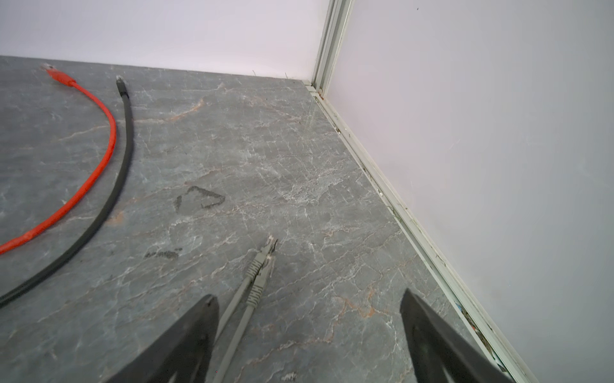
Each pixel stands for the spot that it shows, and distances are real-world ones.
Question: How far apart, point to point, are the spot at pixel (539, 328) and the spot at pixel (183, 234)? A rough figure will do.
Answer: 38 cm

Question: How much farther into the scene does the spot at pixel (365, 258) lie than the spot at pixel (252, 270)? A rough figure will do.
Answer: 4 cm

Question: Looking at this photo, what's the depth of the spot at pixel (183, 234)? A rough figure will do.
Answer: 21 cm

